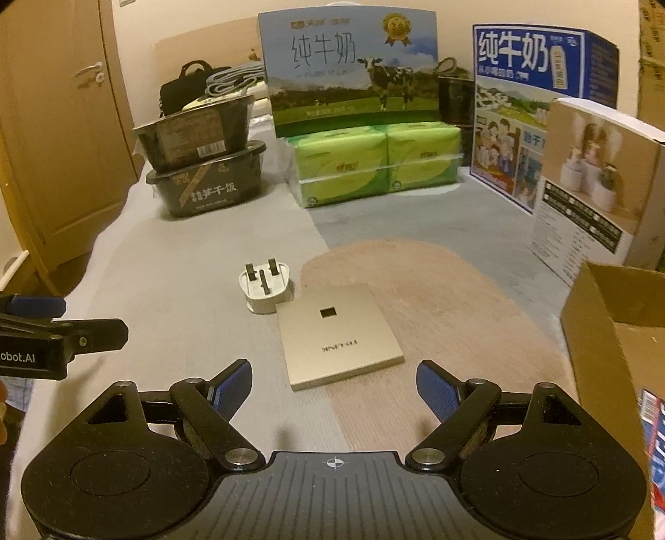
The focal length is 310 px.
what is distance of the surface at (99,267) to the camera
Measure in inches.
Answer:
15.3 in
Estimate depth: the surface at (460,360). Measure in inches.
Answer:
8.6 in
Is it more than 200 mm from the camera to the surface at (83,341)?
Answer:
no
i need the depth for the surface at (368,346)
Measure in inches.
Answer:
9.0 in
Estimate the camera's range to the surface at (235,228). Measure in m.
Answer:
0.420 m
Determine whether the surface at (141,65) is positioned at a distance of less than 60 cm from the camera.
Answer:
no
